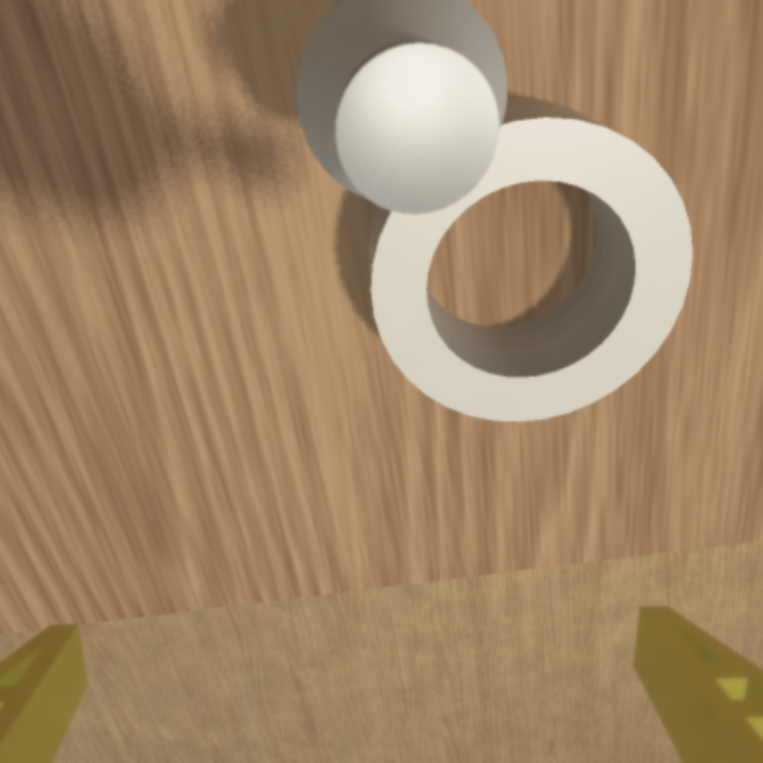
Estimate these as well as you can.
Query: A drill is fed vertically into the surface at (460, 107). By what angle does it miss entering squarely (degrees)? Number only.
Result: 0
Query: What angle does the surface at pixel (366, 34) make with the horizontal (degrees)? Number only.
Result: 68
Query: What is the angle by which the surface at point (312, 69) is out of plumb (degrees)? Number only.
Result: 22
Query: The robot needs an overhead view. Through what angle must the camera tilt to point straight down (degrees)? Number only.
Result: 29
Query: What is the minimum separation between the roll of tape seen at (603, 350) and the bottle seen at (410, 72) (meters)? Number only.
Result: 0.005
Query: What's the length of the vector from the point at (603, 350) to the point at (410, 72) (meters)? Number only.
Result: 0.174
